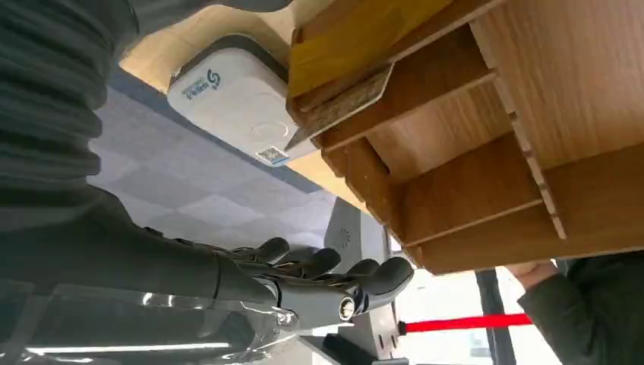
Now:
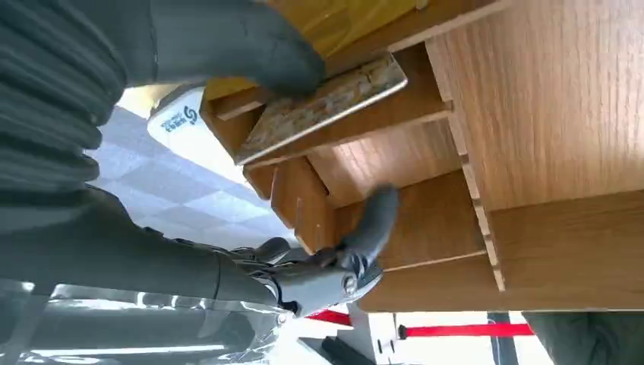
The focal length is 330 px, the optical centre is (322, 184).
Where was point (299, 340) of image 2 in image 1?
[300, 338]
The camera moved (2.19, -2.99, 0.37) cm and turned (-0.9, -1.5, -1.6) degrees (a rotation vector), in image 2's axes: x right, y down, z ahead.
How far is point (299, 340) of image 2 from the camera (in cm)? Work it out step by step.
Same point in image 1: (300, 338)
Lens distortion: small
With the camera's turn undone = (300, 338) rotated by (0.9, 1.5, 1.6) degrees = (305, 331)
Disparity in y = 331 - 340 = -9 px, too small to triangulate
Depth ≈ 122.3 cm
